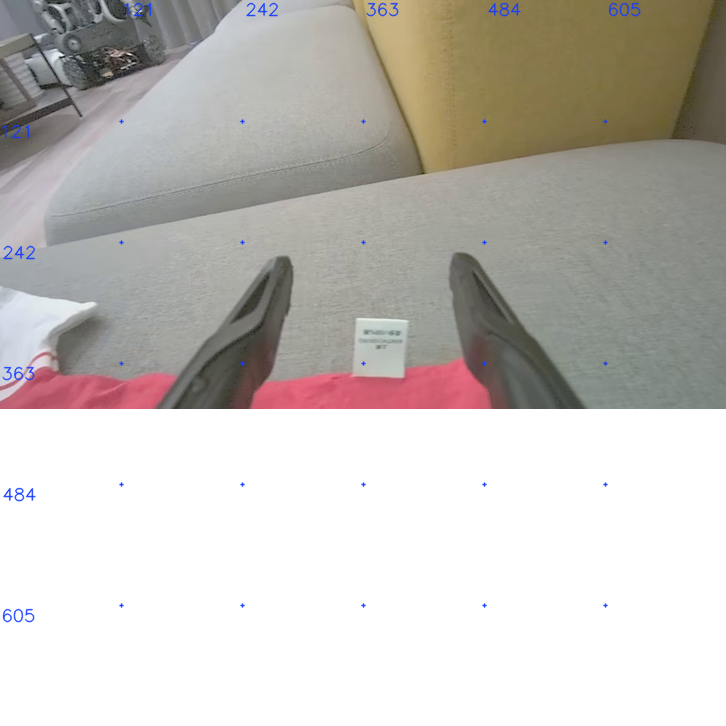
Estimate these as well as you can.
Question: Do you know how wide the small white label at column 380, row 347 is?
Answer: roughly 1 inch

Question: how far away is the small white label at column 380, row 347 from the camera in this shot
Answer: roughly 8 inches

